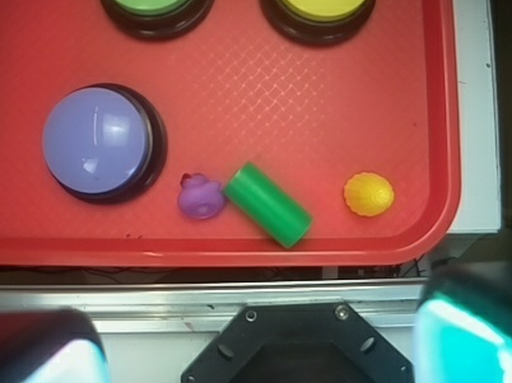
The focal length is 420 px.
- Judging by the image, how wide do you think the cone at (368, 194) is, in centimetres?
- Approximately 3.4 cm.
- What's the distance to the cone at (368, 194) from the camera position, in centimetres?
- Somewhere near 29.1 cm.
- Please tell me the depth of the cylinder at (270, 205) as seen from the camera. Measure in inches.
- 11.1 in.
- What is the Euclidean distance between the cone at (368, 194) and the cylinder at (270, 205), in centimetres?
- Just about 6.9 cm.
